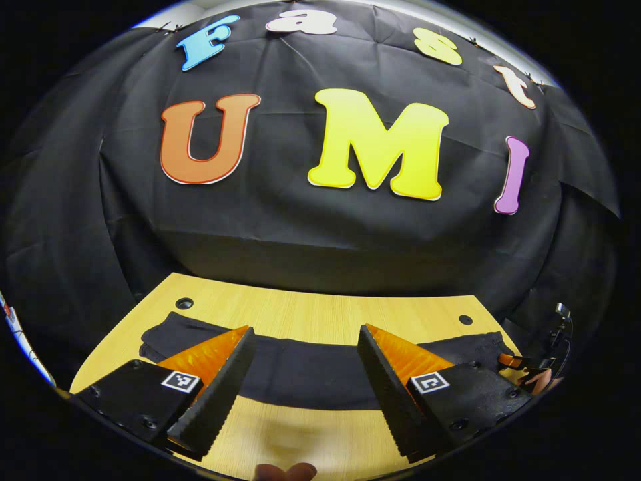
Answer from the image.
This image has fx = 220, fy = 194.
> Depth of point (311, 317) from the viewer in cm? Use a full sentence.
From the look of it, point (311, 317) is 52.4 centimetres from the camera.
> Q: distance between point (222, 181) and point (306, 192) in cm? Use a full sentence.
The straight-line distance between point (222, 181) and point (306, 192) is 22.6 centimetres.
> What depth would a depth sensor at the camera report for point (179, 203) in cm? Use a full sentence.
Seen from the camera, point (179, 203) lies at a depth of 51.1 centimetres.
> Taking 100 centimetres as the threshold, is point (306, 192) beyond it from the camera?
no
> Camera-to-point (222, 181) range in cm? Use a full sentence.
The camera is separated from point (222, 181) by 49.9 centimetres.
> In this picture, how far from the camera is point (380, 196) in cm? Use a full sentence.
From the viewpoint of this photo, point (380, 196) is 51.8 centimetres away.
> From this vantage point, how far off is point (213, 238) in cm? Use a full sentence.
From the look of it, point (213, 238) is 55.0 centimetres from the camera.
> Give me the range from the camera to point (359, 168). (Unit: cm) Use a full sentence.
Point (359, 168) is at a depth of 49.7 centimetres.
